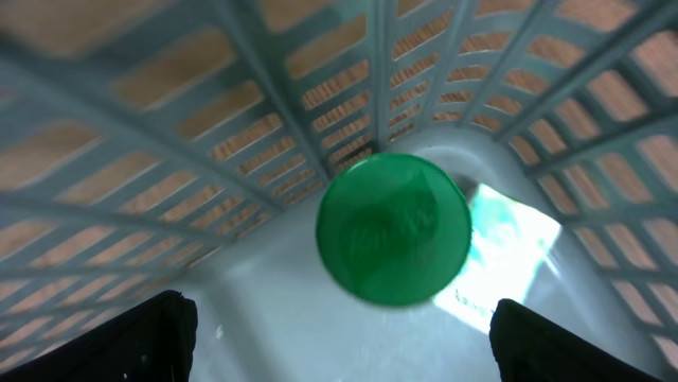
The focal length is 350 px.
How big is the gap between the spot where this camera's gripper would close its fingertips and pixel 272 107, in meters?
0.067

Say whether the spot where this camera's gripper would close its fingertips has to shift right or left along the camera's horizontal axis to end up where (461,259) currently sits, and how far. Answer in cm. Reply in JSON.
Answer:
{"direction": "right", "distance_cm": 5.1}

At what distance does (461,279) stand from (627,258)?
83 millimetres

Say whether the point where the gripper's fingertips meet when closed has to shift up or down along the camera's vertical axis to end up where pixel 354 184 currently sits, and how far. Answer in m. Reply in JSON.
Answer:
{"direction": "up", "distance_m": 0.037}

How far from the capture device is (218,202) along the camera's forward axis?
15.4cm

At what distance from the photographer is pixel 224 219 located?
177 millimetres

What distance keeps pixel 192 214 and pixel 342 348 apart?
0.436 feet

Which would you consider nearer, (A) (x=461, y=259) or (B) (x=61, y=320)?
(A) (x=461, y=259)

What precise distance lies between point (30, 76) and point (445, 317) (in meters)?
0.225

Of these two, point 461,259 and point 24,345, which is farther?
point 24,345

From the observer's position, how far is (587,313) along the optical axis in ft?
0.700

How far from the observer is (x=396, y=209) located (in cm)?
14.9

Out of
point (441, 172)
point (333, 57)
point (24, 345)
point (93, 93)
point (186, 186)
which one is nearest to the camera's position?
point (93, 93)

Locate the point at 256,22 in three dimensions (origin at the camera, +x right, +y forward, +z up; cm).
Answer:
(-1.9, 7.9, 3.9)

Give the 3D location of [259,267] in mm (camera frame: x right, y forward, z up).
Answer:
(-54, 228, -50)

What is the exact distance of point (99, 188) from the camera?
10.1cm

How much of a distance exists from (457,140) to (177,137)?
179mm

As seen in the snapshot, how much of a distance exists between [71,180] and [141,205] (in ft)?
0.098

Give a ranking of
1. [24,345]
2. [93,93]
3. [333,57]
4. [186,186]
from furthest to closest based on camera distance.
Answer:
[24,345] > [186,186] > [333,57] > [93,93]

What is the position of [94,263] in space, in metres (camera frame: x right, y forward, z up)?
(-0.102, 0.142, -0.030)

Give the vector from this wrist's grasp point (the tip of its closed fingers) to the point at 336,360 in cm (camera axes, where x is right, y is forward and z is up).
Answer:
(-0.2, 12.5, -7.4)

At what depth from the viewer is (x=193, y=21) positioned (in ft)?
0.233

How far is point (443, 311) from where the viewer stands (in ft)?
0.725

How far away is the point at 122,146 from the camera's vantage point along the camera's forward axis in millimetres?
91

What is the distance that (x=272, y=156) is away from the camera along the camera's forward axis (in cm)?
14.4

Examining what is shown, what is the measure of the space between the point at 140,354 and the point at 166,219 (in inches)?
2.95

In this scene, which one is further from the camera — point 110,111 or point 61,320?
point 61,320
